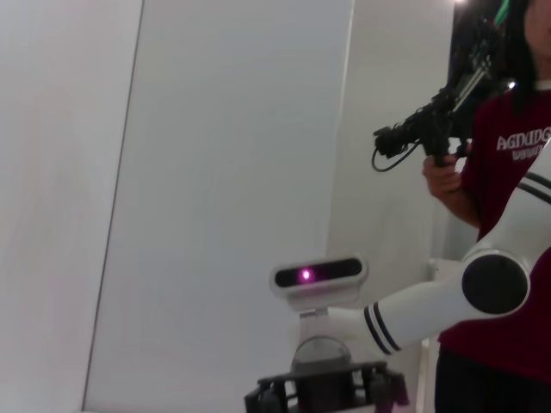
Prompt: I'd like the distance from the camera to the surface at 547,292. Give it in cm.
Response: 90.9

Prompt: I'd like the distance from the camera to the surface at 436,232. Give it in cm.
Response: 194.4

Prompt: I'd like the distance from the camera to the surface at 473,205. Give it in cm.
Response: 115.7

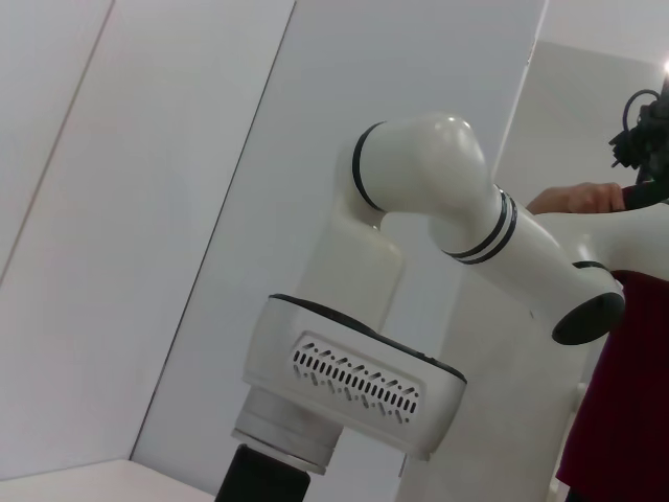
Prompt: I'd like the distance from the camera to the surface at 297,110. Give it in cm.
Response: 103.2

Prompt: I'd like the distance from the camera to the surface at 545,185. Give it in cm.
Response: 197.6

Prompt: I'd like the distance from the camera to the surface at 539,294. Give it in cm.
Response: 51.8

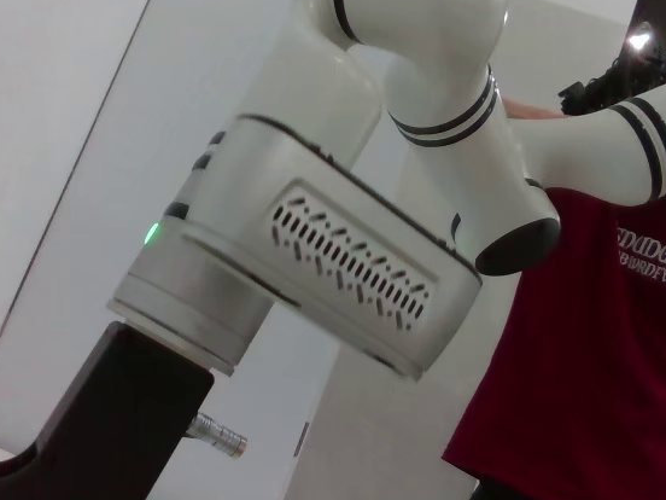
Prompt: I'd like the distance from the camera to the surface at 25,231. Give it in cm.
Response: 88.5

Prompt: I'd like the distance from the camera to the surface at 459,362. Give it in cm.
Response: 188.4

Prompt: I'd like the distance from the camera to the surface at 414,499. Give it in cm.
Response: 183.8

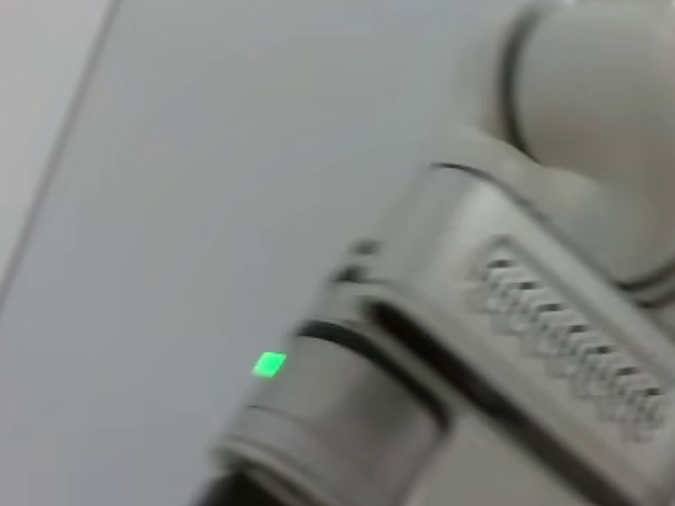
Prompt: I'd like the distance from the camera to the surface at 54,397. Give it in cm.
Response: 92.8

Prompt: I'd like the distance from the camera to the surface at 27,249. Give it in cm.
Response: 96.0

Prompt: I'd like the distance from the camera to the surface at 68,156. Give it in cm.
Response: 98.0

